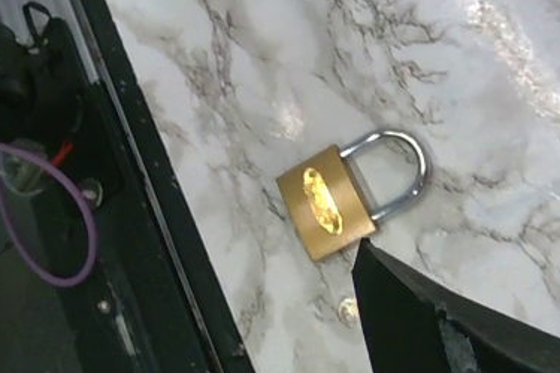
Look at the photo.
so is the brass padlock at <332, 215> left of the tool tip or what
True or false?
false
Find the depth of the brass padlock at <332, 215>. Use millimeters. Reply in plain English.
Estimated at 395 mm.
